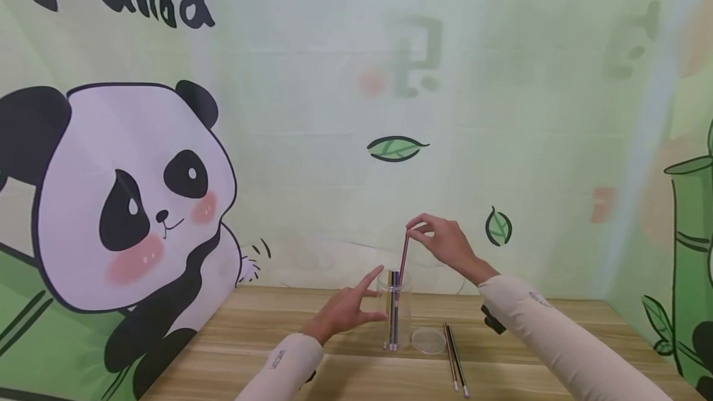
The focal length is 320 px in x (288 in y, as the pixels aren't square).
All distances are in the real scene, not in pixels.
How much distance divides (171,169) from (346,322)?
46.1 centimetres

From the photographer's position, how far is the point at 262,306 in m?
0.859

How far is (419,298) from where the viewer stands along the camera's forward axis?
2.848 feet

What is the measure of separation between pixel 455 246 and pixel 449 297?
0.418 m

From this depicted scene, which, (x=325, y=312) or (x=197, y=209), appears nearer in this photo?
(x=325, y=312)

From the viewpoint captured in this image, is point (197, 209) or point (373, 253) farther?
point (373, 253)

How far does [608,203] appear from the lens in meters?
0.697

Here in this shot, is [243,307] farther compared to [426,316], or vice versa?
[243,307]

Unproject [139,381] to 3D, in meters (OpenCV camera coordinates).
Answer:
(-0.385, 0.358, 0.597)

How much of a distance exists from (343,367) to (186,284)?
0.373 meters

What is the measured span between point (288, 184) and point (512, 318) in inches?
22.90

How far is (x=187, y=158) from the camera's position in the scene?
654mm

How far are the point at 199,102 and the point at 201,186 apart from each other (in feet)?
0.661

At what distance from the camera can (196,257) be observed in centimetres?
73.1

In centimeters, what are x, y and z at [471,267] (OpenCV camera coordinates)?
(18.0, 11.6, 48.9)

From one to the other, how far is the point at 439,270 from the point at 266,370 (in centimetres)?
55.1

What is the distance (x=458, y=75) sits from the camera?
66.4cm

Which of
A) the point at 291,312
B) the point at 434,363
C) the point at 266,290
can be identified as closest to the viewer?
the point at 434,363

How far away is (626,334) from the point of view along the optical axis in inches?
27.98

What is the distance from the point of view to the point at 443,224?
0.563 meters

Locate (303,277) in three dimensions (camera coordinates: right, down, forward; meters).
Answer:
(-0.148, 0.241, 0.910)

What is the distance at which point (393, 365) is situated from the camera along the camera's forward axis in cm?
64.5

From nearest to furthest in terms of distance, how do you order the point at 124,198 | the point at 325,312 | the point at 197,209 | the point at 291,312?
1. the point at 124,198
2. the point at 325,312
3. the point at 197,209
4. the point at 291,312
